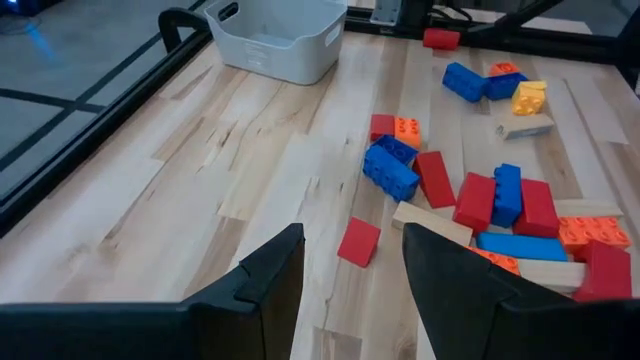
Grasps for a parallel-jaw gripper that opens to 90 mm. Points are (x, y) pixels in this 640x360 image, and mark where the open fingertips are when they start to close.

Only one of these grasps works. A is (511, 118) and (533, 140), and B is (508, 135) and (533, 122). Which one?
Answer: A

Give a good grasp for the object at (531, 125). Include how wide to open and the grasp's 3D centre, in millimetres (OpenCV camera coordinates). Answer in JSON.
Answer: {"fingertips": [[490, 126], [553, 129]], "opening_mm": 89, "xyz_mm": [273, -75, 441]}

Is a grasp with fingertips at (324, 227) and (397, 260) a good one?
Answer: Yes

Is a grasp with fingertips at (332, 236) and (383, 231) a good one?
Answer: Yes

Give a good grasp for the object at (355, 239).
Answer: [[334, 232], [384, 256]]

